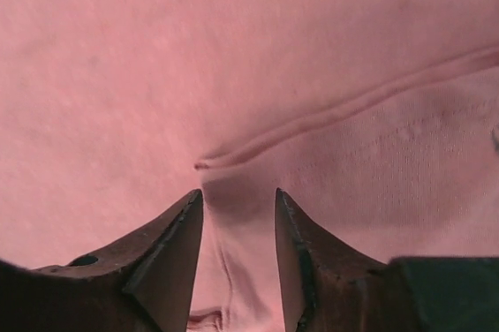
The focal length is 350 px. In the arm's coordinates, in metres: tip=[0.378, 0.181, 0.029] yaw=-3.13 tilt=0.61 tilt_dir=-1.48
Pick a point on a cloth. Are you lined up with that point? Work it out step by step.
Cloth: pixel (350, 79)
Going straight down, the gripper lands at: (241, 186)
Offset right in the image ~ 0.048 m
Offset up in the image ~ 0.050 m
Image right, in the arm's axes = (cos(yaw), sin(yaw)) = (cos(-3.13), sin(-3.13)) = (-1.000, -0.012)
Image up, in the arm's axes = (-sin(yaw), cos(yaw)) = (0.012, -1.000)
Move = offset right * image right + offset up * image up = 0.048 * (-1.000, -0.012) + 0.050 * (0.012, -1.000) = (-0.047, -0.051) m
Target = tip + move = (0.378, 0.181) + (-0.047, -0.051) = (0.331, 0.130) m
Distance to move = sqrt((-0.047)**2 + (-0.051)**2) = 0.069 m
Lined up (within 0.02 m)? 0.069 >= 0.02, so no
